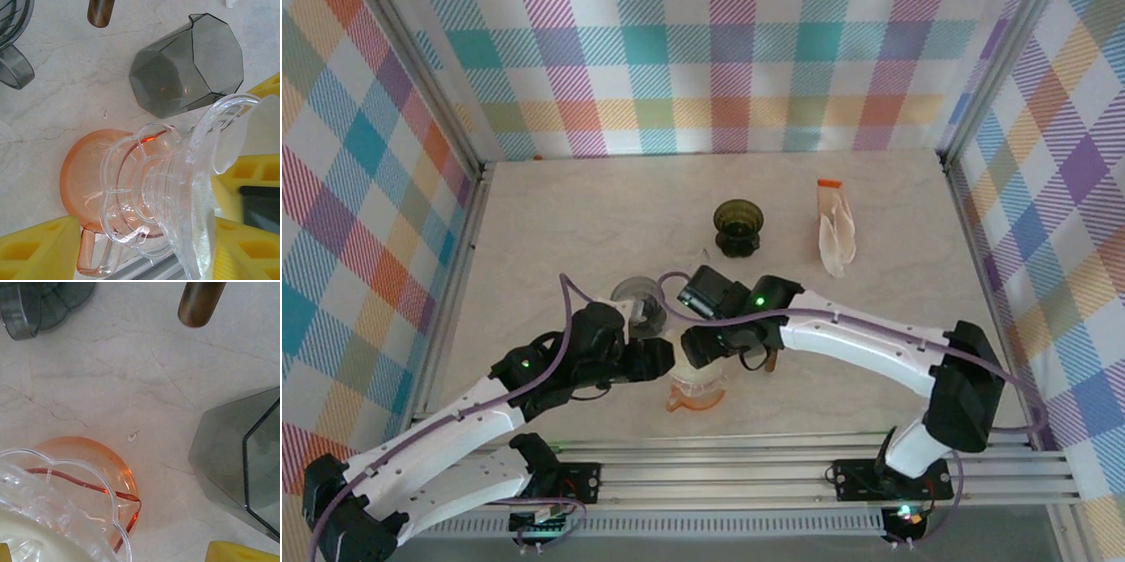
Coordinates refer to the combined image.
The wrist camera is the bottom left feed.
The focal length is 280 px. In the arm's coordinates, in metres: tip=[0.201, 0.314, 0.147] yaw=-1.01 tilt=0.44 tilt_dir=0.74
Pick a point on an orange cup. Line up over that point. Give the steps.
Orange cup: at (92, 459)
Going straight down, the gripper lands at: (119, 491)
Gap right in the image ≈ -0.021 m
Gap up in the image ≈ 0.026 m
Image right, in the arm's axes = (cos(yaw), sin(yaw)) = (cos(-1.01), sin(-1.01)) = (0.532, -0.847)
Image up, in the arm's axes = (-sin(yaw), cos(yaw)) = (0.847, 0.532)
Move = gap right * image right + gap up * image up = -0.021 * (0.532, -0.847) + 0.026 * (0.847, 0.532) = (0.011, 0.032) m
New position = tip + move = (0.201, 0.314) + (0.011, 0.032) = (0.212, 0.346) m
Length of the move = sqrt(0.011^2 + 0.032^2) = 0.034 m
Lined up before moving (within 0.02 m)? 0.034 >= 0.02, so no
